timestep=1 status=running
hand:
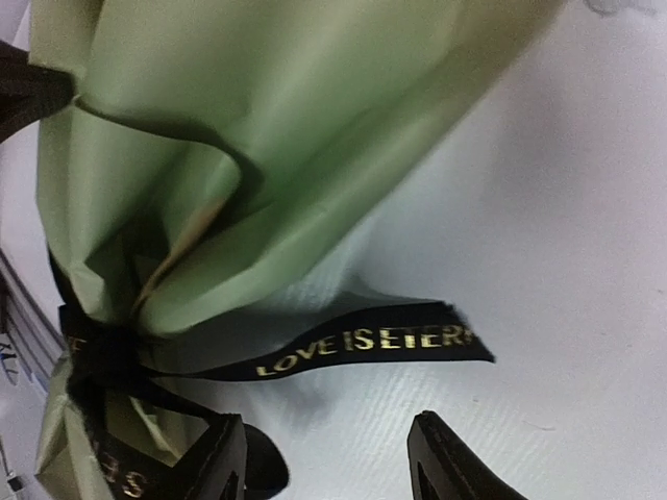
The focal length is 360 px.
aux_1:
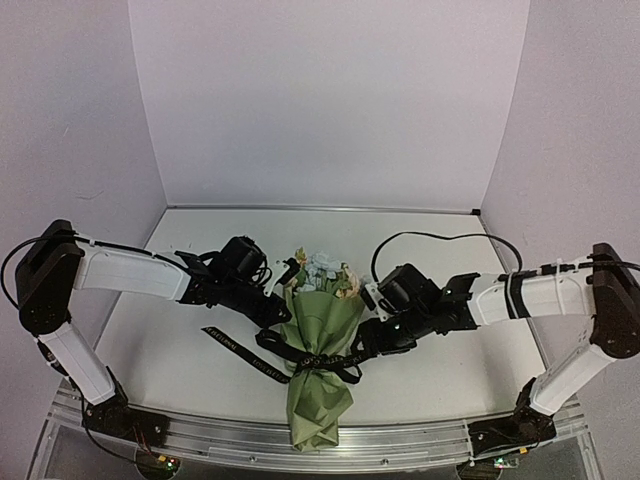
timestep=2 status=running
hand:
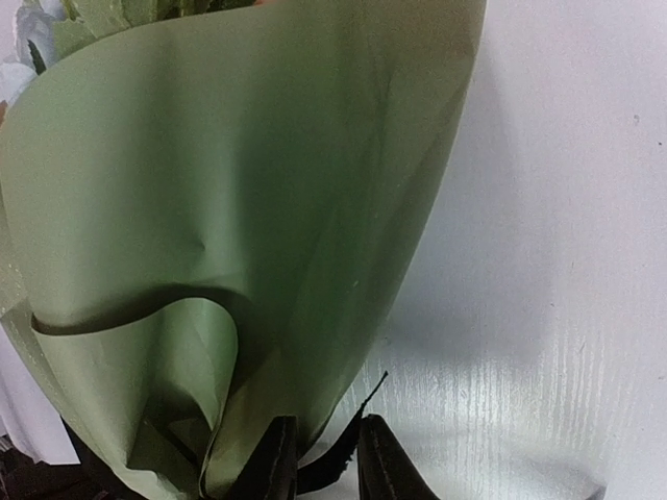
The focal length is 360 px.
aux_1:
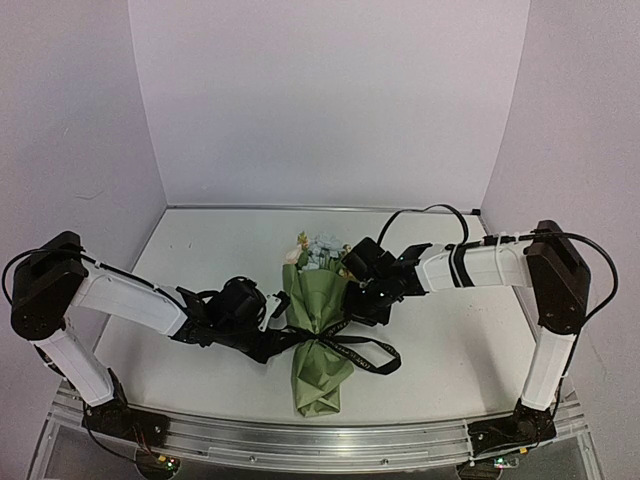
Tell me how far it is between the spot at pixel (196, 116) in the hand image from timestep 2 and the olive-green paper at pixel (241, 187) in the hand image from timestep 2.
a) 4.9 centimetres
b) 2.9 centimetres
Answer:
b
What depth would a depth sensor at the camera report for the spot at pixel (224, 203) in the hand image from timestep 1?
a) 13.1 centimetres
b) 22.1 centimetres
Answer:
a
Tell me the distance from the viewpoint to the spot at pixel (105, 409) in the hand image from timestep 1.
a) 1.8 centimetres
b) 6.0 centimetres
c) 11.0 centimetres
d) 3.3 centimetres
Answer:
c
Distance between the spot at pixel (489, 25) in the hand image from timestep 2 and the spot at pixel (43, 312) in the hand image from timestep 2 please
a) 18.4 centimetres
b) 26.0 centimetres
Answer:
a
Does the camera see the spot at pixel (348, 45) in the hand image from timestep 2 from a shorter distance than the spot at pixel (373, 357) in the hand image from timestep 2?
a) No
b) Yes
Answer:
b
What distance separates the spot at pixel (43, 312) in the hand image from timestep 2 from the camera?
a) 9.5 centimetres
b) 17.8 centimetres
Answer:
a
